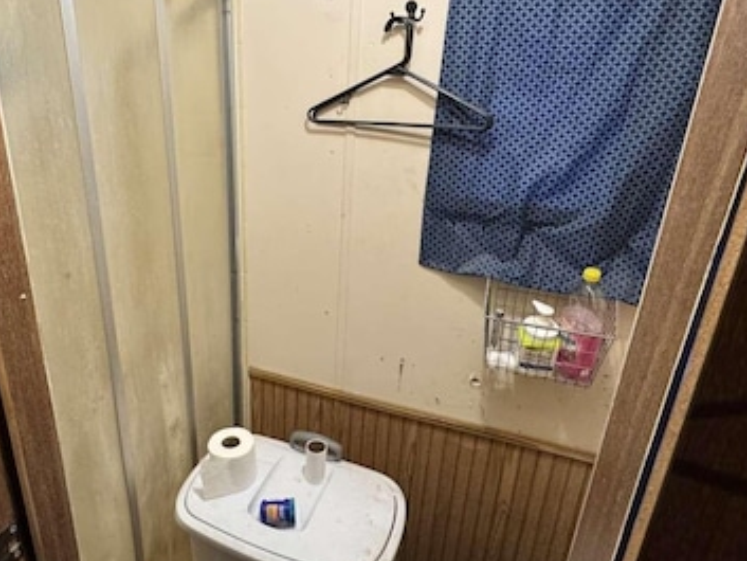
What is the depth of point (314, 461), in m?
1.351
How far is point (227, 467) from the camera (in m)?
1.303
